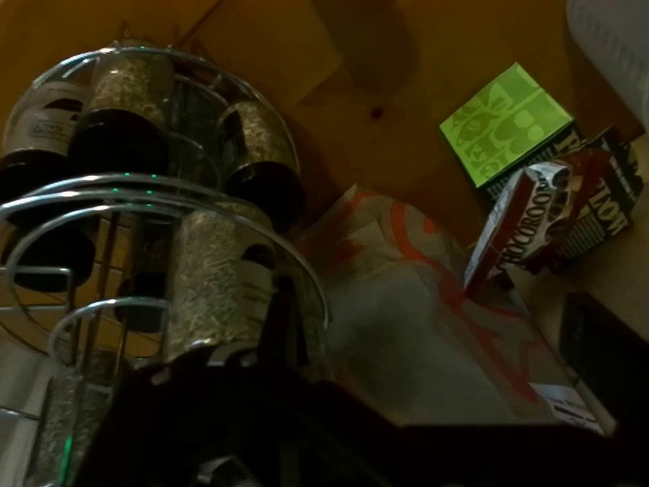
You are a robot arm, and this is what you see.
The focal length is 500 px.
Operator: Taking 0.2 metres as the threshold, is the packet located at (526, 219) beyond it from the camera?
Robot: Yes.
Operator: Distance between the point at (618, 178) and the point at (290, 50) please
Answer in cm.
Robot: ~23.6 centimetres.
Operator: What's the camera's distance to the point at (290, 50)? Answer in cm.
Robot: ~32.9 centimetres.
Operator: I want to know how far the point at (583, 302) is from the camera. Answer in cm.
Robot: ~14.6 centimetres.
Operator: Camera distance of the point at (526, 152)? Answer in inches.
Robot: ~12.2 inches.
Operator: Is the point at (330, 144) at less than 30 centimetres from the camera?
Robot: No.
